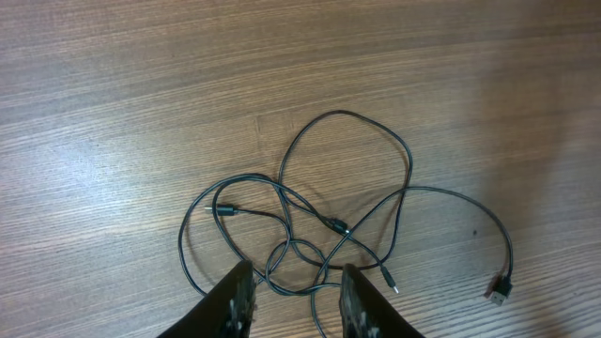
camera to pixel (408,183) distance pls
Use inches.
Estimated at 13.7 inches.
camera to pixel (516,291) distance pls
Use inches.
Estimated at 14.4 inches.
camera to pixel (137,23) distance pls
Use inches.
Estimated at 12.1 inches.
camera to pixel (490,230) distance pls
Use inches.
Estimated at 14.3 inches.
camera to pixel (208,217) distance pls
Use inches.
Estimated at 12.3 inches.
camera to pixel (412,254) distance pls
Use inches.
Estimated at 13.6 inches.
